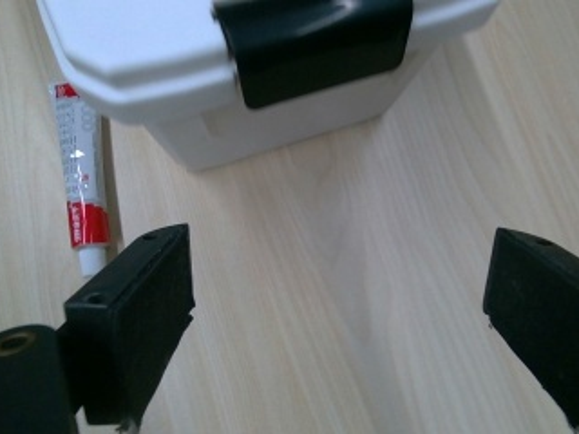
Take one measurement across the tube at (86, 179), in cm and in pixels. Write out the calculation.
Actual span ~ 2.3 cm
Edges: (64, 182), (103, 177)
Span in the image = sqrt((103 - 64)**2 + (182 - 177)**2) = 39 px
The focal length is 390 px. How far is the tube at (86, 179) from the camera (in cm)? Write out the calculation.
Distance = focal length * actual span / span in the image = 390 * 2.3 / 39 = 23.0 cm
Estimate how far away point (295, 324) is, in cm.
25.9
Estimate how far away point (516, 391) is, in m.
0.266
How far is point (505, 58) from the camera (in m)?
0.307
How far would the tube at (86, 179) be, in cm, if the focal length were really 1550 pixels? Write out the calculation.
Distance = focal length * actual span / span in the image = 1550 * 2.3 / 39 = 91.4 cm
